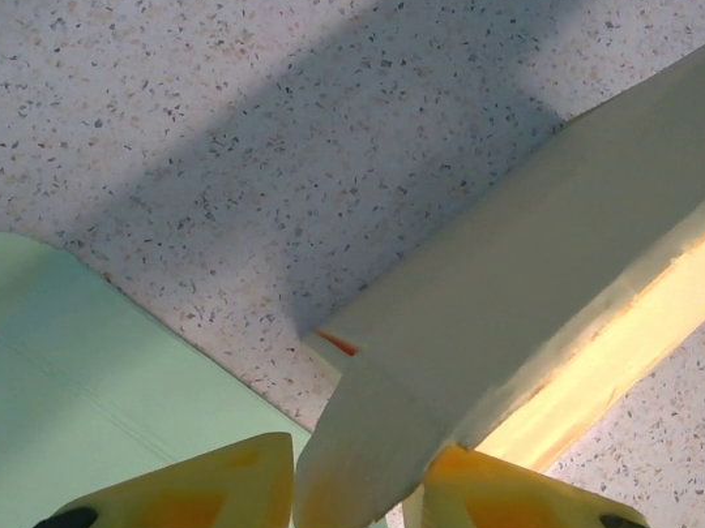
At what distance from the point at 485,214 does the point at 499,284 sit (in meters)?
0.093

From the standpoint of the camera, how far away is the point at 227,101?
0.685ft

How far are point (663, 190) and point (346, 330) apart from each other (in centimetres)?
11.5

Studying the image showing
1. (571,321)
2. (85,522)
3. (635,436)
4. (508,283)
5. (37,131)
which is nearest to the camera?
(85,522)

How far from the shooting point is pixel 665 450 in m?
0.226

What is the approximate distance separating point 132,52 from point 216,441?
15.9cm

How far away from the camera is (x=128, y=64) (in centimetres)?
20.4

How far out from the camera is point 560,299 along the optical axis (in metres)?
0.091

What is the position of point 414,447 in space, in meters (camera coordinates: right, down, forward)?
(0.010, 0.030, 0.083)

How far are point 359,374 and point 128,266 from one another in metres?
0.120

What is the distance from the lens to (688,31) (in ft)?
0.824

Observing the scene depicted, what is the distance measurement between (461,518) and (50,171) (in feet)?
0.650

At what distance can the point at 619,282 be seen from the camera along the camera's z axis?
3.38 inches

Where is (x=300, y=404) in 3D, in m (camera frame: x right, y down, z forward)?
(-0.021, 0.056, 0.201)

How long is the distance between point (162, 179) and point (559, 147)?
0.516 feet

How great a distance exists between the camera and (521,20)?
0.773 feet

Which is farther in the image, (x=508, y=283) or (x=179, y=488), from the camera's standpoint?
(x=508, y=283)

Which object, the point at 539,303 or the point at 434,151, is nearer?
the point at 539,303

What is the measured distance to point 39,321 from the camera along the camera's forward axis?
18.8 centimetres

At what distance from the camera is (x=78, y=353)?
0.189 metres

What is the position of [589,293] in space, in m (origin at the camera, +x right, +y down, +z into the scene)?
(0.040, 0.005, 0.087)

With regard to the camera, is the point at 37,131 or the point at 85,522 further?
the point at 37,131

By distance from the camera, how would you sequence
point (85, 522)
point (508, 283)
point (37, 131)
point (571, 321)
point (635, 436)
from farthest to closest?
point (635, 436) > point (37, 131) > point (508, 283) > point (571, 321) > point (85, 522)
